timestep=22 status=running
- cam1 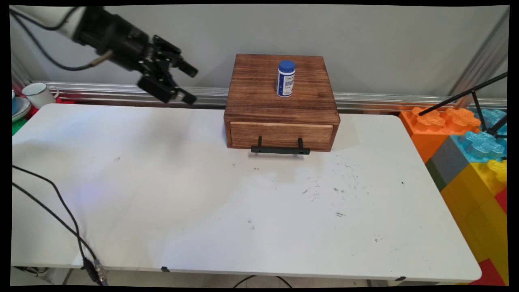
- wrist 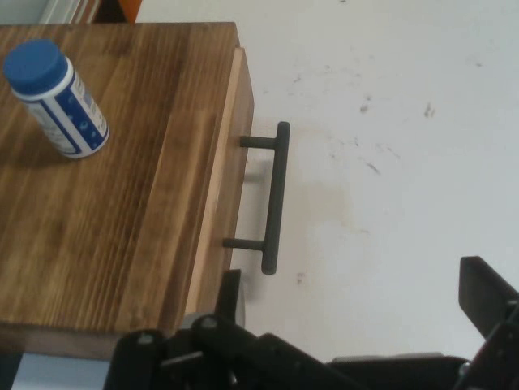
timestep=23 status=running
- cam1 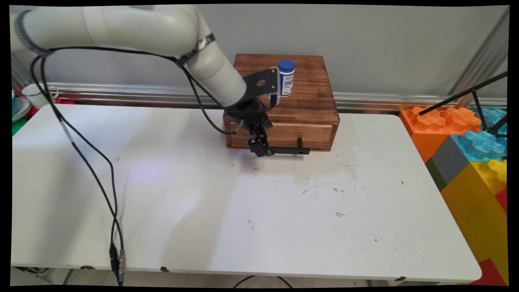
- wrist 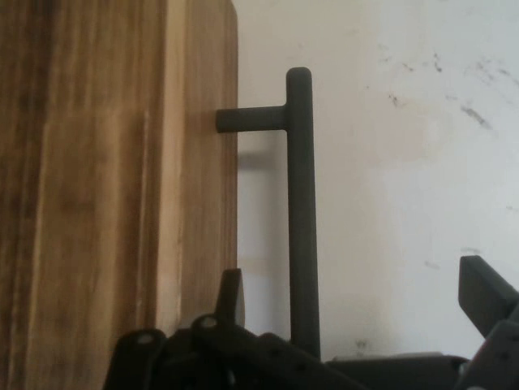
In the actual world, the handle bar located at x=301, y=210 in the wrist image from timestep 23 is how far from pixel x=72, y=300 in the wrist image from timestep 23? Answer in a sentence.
Measured in 3D, the distance from the handle bar located at x=301, y=210 in the wrist image from timestep 23 to pixel x=72, y=300 in the wrist image from timestep 23 is 12.2 cm.
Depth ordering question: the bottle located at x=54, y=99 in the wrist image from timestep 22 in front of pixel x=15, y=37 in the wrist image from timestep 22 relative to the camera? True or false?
true
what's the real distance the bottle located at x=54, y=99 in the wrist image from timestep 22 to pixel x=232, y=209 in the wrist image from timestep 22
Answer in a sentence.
From the bottle located at x=54, y=99 in the wrist image from timestep 22 to pixel x=232, y=209 in the wrist image from timestep 22 it is 21.4 cm.
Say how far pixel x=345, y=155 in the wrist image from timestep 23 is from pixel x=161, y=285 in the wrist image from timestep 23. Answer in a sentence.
A straight line from pixel x=345, y=155 in the wrist image from timestep 23 to pixel x=161, y=285 in the wrist image from timestep 23 would be 17.3 cm long.
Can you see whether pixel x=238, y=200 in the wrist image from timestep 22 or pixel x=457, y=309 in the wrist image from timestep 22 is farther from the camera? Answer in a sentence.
Of pixel x=238, y=200 in the wrist image from timestep 22 and pixel x=457, y=309 in the wrist image from timestep 22, the camera is farther from pixel x=238, y=200 in the wrist image from timestep 22.
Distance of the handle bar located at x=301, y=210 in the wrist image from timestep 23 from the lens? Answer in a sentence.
From where the picture was taken, the handle bar located at x=301, y=210 in the wrist image from timestep 23 is about 26.5 cm away.
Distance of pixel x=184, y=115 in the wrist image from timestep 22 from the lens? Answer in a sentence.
Pixel x=184, y=115 in the wrist image from timestep 22 has a depth from the camera of 49.5 cm.
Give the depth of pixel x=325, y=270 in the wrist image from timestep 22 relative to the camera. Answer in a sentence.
Pixel x=325, y=270 in the wrist image from timestep 22 lies at roughly 53.9 cm from the camera.
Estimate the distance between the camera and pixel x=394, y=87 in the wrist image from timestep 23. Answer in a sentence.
Relative to the camera, pixel x=394, y=87 in the wrist image from timestep 23 sits at a depth of 33.5 cm.
